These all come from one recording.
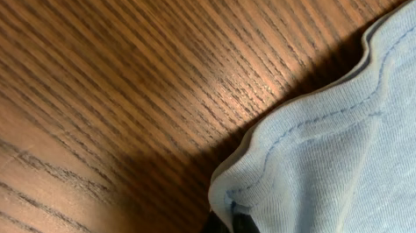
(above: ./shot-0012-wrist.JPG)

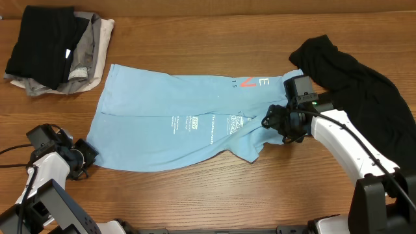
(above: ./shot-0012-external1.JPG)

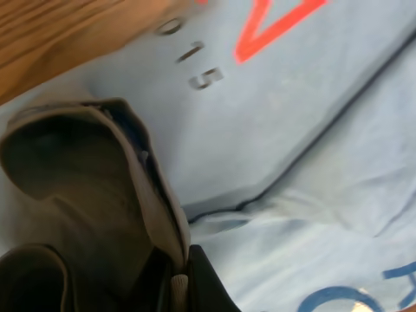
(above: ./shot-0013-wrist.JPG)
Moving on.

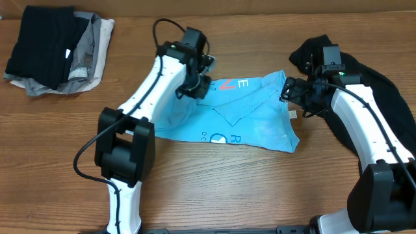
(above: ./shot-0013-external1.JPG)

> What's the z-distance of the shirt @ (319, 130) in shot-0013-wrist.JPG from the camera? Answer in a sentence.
The camera depth at the shirt @ (319, 130) in shot-0013-wrist.JPG is 16.7 centimeters.
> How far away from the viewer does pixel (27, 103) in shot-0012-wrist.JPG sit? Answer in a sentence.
The distance between the lens and pixel (27, 103) in shot-0012-wrist.JPG is 8.5 centimeters.
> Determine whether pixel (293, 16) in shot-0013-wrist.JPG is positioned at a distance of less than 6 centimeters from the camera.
no
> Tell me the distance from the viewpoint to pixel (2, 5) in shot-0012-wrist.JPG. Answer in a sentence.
The distance from the camera to pixel (2, 5) in shot-0012-wrist.JPG is 8.1 centimeters.
